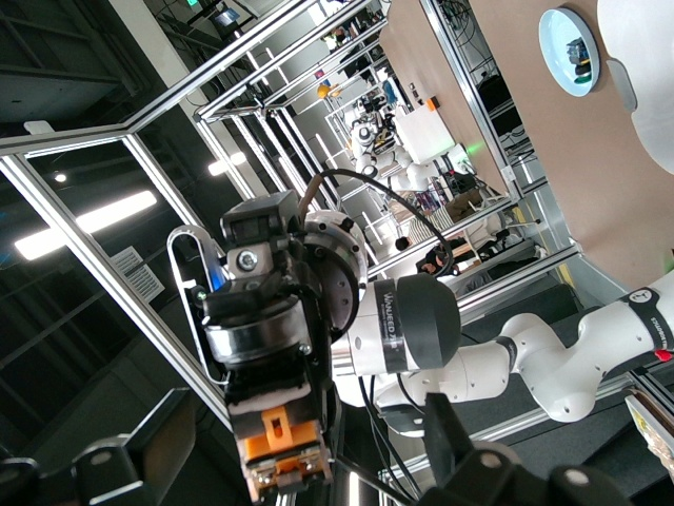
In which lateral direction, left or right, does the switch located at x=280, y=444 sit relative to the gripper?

Left

